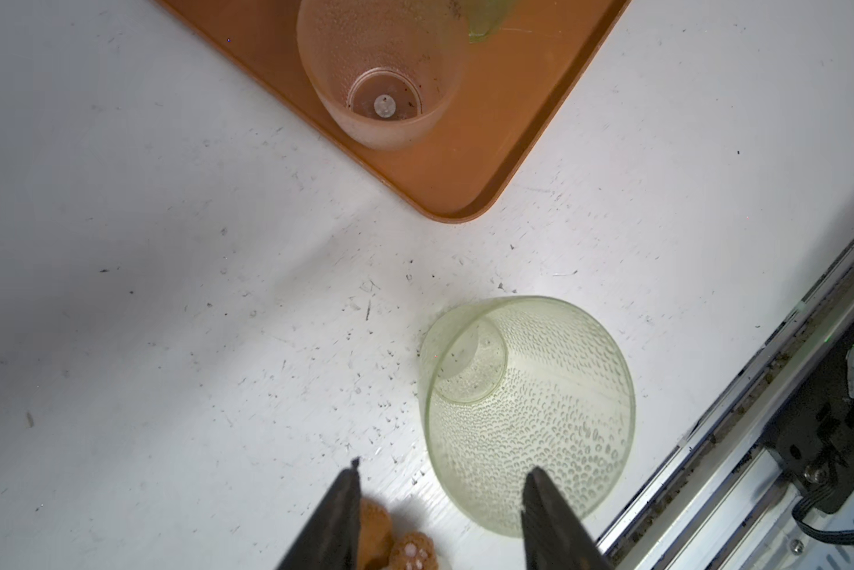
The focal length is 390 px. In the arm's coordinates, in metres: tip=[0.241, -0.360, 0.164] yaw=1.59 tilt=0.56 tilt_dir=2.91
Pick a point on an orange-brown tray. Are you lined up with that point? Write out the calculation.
Orange-brown tray: at (451, 174)
Where the gripper would land: (397, 371)
Gap right in the image ~ 0.033 m
Gap up in the image ~ 0.117 m
Image right, in the arm's axes = (cos(yaw), sin(yaw)) = (cos(1.59), sin(1.59)) = (-0.019, 1.000)
Image up, in the arm's axes = (-sin(yaw), cos(yaw)) = (-1.000, -0.019)
Move = gap right * image right + gap up * image up = 0.033 * (-0.019, 1.000) + 0.117 * (-1.000, -0.019) = (-0.118, 0.031) m
New position = tip + move = (0.241, -0.360) + (-0.118, 0.031) = (0.123, -0.329) m
Length of the move = sqrt((-0.118)**2 + 0.031**2) = 0.122 m
Lined up (within 0.02 m)? 0.122 >= 0.02, so no
